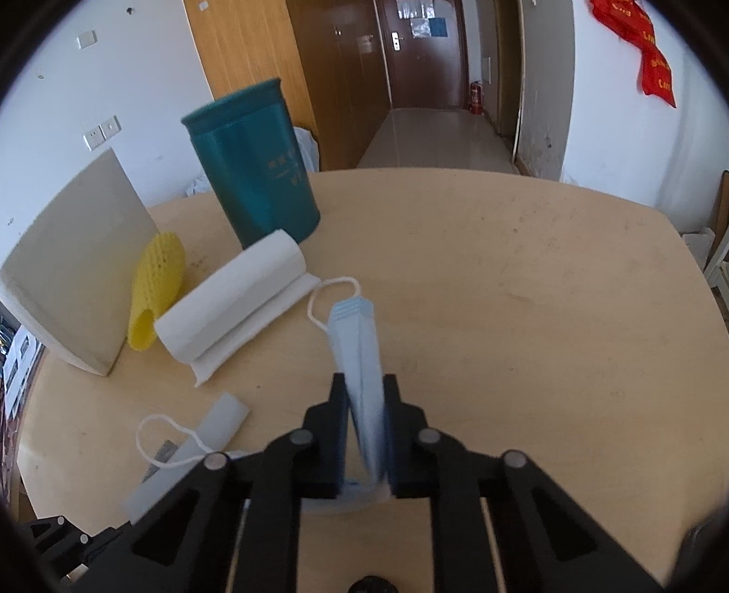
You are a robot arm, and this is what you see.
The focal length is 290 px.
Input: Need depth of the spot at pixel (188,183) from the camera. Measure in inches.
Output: 46.1 inches.
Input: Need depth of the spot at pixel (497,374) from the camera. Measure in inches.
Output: 5.6 inches.
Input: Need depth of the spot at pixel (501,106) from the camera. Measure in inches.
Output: 77.0 inches.
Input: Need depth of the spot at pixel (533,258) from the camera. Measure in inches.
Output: 7.6 inches.
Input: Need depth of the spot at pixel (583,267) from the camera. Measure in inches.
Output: 7.1 inches.
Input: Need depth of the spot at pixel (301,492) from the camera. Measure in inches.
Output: 2.5 inches.
